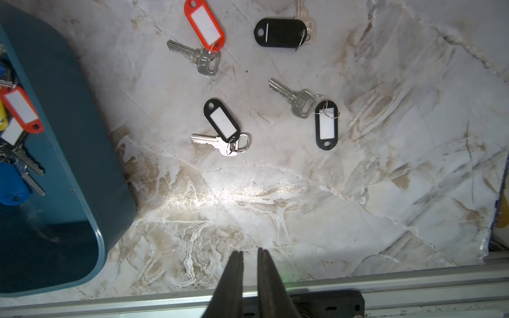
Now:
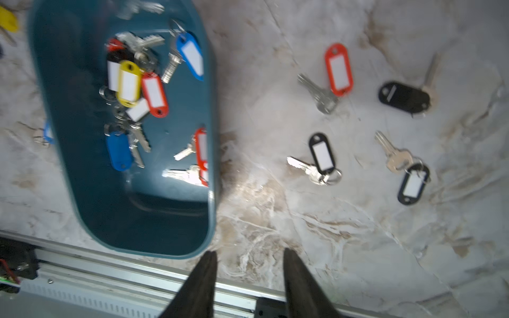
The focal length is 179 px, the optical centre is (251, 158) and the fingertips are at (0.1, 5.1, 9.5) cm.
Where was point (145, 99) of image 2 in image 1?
[14, 116]
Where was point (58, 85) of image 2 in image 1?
out of view
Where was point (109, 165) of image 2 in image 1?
out of view
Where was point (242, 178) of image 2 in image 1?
[153, 174]
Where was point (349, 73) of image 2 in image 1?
[216, 22]
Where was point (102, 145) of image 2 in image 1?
out of view
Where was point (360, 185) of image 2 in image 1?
[275, 143]
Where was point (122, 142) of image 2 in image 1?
[7, 172]
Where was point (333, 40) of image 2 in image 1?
out of view
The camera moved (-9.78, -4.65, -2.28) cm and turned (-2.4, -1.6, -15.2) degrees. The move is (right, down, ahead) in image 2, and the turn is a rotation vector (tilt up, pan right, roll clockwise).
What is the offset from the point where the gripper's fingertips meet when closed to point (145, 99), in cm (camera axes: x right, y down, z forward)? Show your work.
In image 1: (14, 116)
Lens distortion: small
Without the rotation = (14, 116) rotated by (2.4, 1.6, 15.2) degrees = (43, 50)
Shift in x = 43 - 145 = -102 px
Pixels from centre = 43 - 251 = -208 px
Depth = (focal length × move right - pixels from centre × move ahead) / shift = (179 × (-9.78) - (-208) × (-2.28)) / (-102) = (-1750.62 - 474.24) / (-102) = -2224.86 / (-102) = 21.8 cm
Right of the camera ≈ -12.9 cm
Down from the camera ≈ -6.7 cm
Offset = (right, down, depth) - fingertips = (-12.9, -6.7, 21.8) - (0.1, 5.1, 9.5) = (-13.0, -11.8, 12.3) cm
Between the fingers? no
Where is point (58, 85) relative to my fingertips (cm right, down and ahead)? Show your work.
In image 1: out of view, so can't triangulate
Depth by eye ≈ 17.3 cm
Right of the camera ≈ -18.7 cm
Down from the camera ≈ -6.6 cm
Offset = (right, down, depth) - fingertips = (-18.7, -6.6, 17.3) - (0.1, 5.1, 9.5) = (-18.8, -11.7, 7.8) cm
Between the fingers? no
